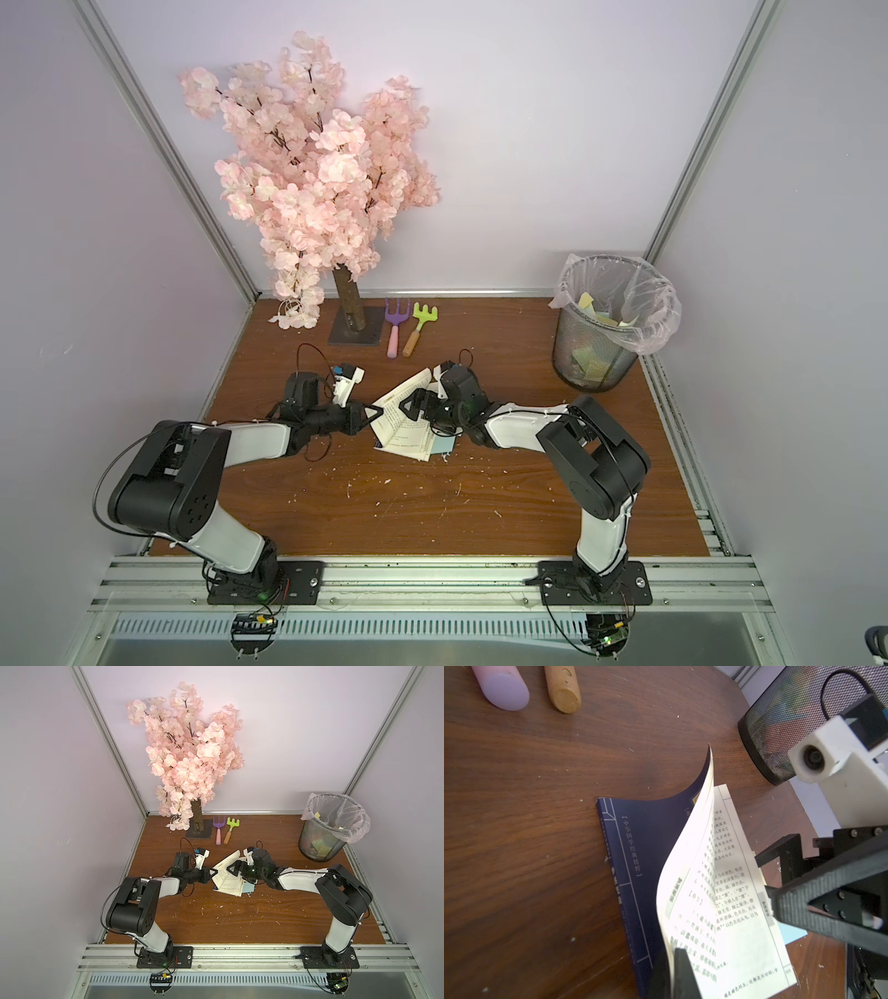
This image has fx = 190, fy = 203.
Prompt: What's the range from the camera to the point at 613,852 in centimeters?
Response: approximately 14.4 centimetres

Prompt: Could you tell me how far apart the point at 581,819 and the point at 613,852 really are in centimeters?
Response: approximately 3.2 centimetres

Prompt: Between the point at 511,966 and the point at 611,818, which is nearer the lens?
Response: the point at 511,966

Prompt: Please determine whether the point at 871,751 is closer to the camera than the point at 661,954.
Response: no

